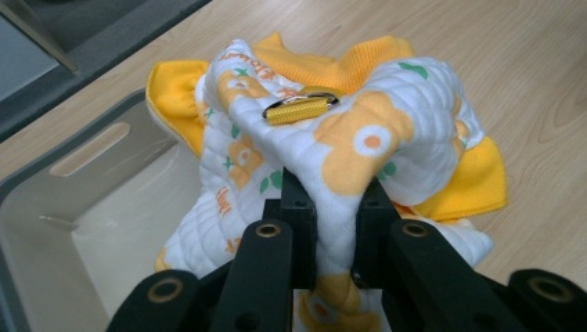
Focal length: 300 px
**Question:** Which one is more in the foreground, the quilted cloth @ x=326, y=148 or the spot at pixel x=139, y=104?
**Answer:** the quilted cloth @ x=326, y=148

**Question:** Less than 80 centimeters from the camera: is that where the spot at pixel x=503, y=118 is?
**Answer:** yes

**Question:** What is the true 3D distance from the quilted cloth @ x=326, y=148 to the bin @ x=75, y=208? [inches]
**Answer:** about 13.6 inches

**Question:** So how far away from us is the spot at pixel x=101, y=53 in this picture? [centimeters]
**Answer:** about 126.0 centimeters

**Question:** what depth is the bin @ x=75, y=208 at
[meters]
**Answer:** about 0.322 meters

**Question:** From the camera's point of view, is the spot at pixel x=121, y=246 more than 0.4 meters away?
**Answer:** no

